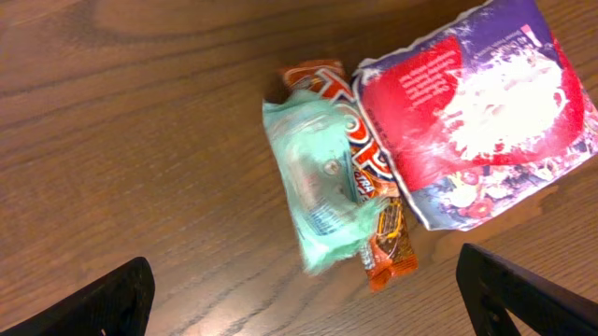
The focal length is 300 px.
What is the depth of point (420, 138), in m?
0.183
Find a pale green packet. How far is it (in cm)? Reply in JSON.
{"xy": [304, 122], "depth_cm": 18.7}
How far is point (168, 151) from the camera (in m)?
0.226
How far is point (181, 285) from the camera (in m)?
0.226
